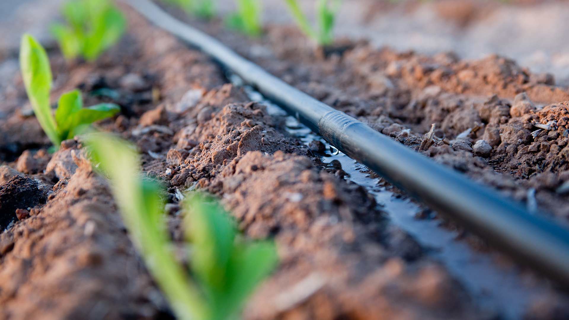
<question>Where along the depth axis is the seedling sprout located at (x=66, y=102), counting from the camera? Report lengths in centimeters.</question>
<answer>I'd say 26.5 centimeters.</answer>
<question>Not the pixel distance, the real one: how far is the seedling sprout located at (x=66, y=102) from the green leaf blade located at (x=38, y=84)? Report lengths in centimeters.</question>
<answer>Estimated: 1.7 centimeters.</answer>
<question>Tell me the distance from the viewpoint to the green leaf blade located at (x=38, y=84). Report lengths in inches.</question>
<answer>Close to 10.4 inches.</answer>
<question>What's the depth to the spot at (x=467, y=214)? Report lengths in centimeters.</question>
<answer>It's 16.6 centimeters away.</answer>
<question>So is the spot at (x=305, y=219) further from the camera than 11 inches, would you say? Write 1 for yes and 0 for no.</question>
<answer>0</answer>
